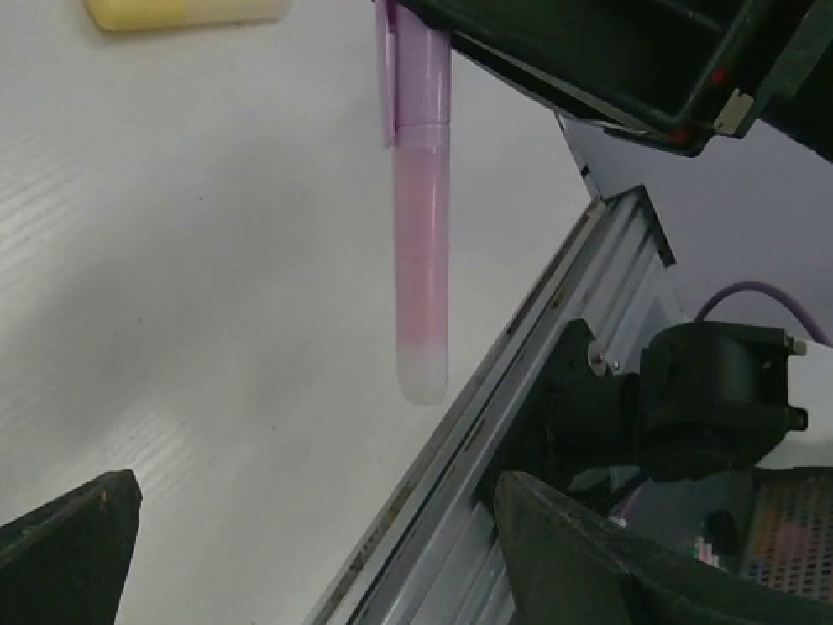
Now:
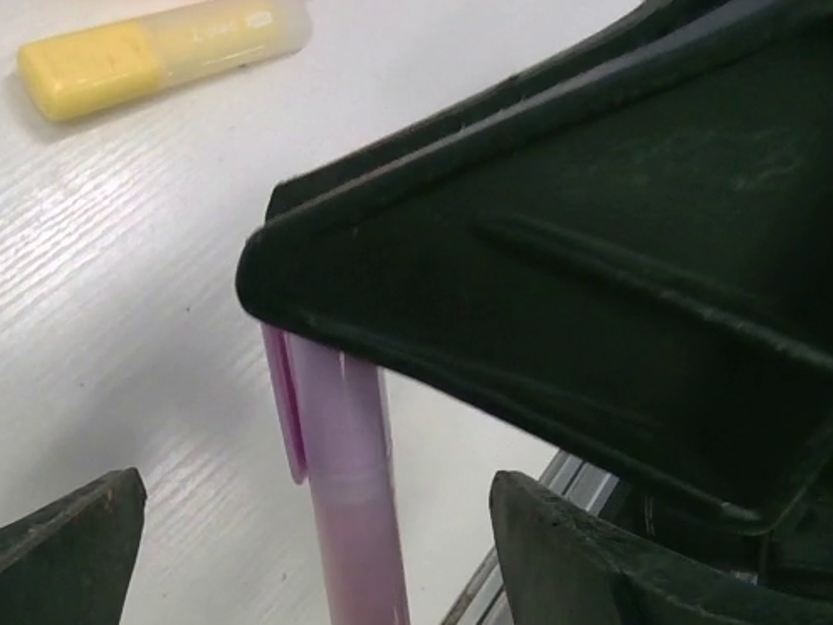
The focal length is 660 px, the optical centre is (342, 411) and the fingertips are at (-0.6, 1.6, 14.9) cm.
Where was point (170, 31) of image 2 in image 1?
out of view
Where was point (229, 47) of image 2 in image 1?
[235, 2]
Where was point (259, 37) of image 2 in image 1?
[255, 0]
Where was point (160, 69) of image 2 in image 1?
[187, 6]
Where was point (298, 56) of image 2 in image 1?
[278, 24]
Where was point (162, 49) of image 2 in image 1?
out of view
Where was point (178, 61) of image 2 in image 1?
[200, 3]
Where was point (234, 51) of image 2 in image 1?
[238, 4]
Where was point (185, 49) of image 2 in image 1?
out of view
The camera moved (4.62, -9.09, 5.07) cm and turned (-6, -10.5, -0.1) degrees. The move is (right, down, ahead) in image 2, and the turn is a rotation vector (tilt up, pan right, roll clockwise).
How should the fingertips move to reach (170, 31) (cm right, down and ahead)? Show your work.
In image 1: out of view, so can't triangulate
Depth: about 22.7 cm
Right of the camera: about -6.0 cm
Down from the camera: about -13.2 cm
From the fingertips = (right, down, depth) - fingertips = (-6.0, -13.2, 22.7) - (-0.6, 1.6, 14.9) = (-5.4, -14.8, 7.8) cm
Between the fingers? no
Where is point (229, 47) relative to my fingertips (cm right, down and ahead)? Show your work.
In image 1: (235, 2)
Lens distortion: small
Corrected for the turn = (235, 2) rotated by (6, 10.5, 0.1) degrees = (354, -94)
Parallax in y = -94 - 47 = -141 px
Pixels from centre = -94 - 411 = -505 px
Depth = (focal length * move down - pixels from centre * move ahead) / parallax = (660 * (-9.09) - (-505) * 5.07) / (-141) = (-5999.4 - (-2560.35)) / (-141) = -3439.05 / (-141) = 24.4 cm
Right of the camera = (x - centre x) * depth / focal length = (229 - 342) * 24.4 / 660 = -4.2 cm
Down from the camera = (y - centre y) * depth / focal length = (47 - 411) * 24.4 / 660 = -13.5 cm
From the fingertips = (right, down, depth) - fingertips = (-4.2, -13.5, 24.4) - (-0.6, 1.6, 14.9) = (-3.6, -15.1, 9.5) cm
Between the fingers? no
